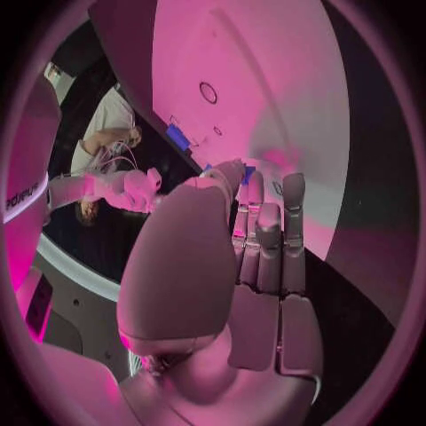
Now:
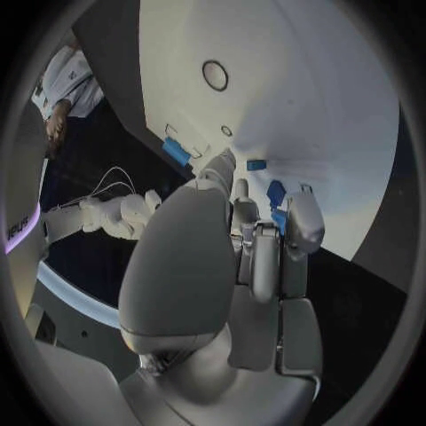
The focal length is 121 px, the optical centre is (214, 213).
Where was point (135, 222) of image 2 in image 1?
[136, 195]
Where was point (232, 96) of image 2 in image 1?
[220, 109]
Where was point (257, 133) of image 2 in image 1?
[238, 137]
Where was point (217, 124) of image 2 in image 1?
[211, 125]
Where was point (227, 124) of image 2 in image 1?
[218, 126]
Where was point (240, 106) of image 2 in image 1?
[225, 116]
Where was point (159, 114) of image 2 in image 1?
[165, 105]
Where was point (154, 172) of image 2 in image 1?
[157, 152]
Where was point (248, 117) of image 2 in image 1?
[231, 125]
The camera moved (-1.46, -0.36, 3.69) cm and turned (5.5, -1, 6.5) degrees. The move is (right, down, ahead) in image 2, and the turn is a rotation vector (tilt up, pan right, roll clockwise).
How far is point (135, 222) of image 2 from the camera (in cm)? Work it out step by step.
Match in image 1: (136, 195)
Lens distortion: too large to triangulate
Depth ≈ 27.1 cm
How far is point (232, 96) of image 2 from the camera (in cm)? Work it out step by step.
Match in image 1: (220, 109)
Lens distortion: too large to triangulate
Depth ≈ 7.2 cm
